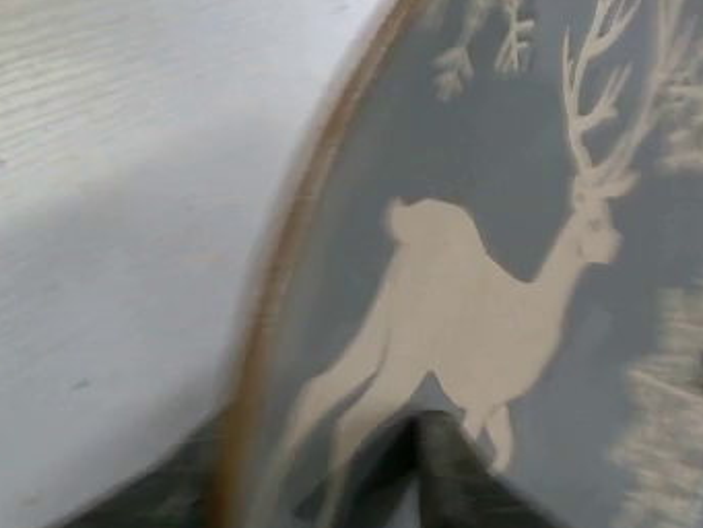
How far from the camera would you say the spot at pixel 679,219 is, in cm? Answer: Approximately 20.5 cm.
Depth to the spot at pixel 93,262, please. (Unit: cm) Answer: Estimated at 25.5 cm.
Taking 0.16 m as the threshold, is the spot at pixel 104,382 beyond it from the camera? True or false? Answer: True.
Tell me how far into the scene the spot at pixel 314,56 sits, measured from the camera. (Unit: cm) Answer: About 30.9 cm from the camera.
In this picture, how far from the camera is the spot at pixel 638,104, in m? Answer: It's about 0.175 m away.
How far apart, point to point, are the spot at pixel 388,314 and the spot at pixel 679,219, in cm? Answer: Best guess: 11.0 cm.
